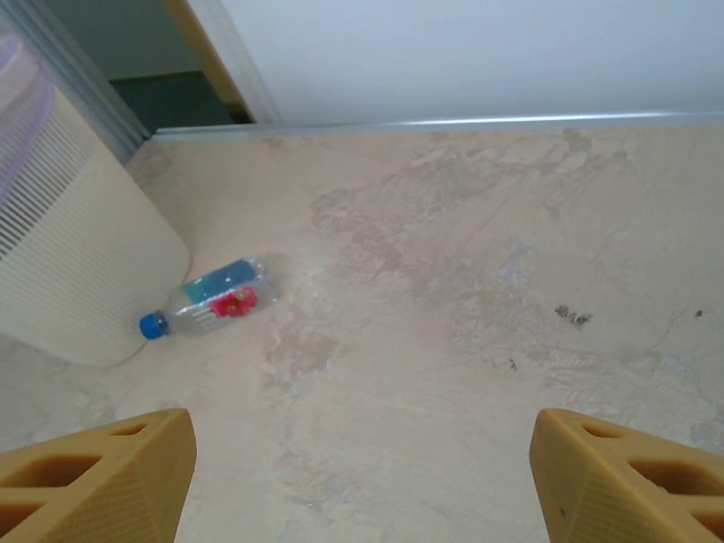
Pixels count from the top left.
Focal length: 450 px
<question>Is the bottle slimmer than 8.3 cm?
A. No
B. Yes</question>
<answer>B. Yes</answer>
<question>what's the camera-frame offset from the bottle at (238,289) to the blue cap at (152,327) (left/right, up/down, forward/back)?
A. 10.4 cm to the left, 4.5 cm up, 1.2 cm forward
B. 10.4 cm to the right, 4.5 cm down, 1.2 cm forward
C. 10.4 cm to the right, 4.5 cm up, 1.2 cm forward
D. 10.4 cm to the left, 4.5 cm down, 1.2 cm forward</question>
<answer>D. 10.4 cm to the left, 4.5 cm down, 1.2 cm forward</answer>
